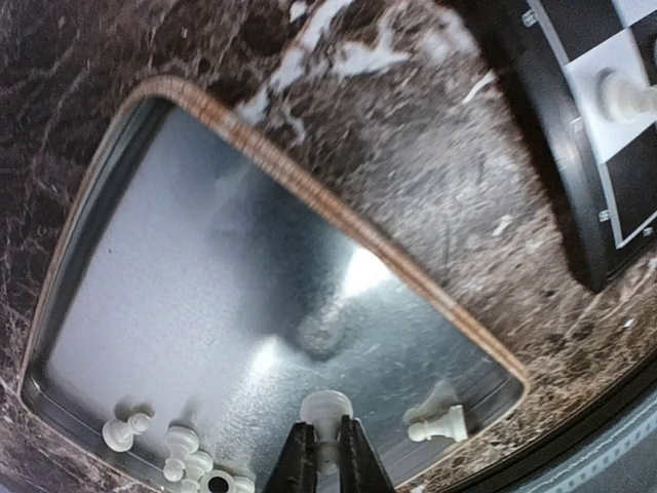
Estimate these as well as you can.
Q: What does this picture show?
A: A gripper is over a metal tray holding several white chess pieces, with part of a chessboard nearby on a marbled surface.
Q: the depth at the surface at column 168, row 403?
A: 5.0 inches.
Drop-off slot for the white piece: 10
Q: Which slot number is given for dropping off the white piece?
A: The white piece should go to slot 10.
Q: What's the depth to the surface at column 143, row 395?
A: 5.0 inches.
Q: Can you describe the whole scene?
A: A shiny metal tray with a brownish rim sits on a dark brown marbled surface, with several white chess pieces along its lower side. Dark gripper fingers reach in from the bottom edge around one of the pieces. In the upper right corner, part of a black and white chessboard is visible with a white piece on it.
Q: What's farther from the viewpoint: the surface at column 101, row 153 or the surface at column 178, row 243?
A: The surface at column 178, row 243.
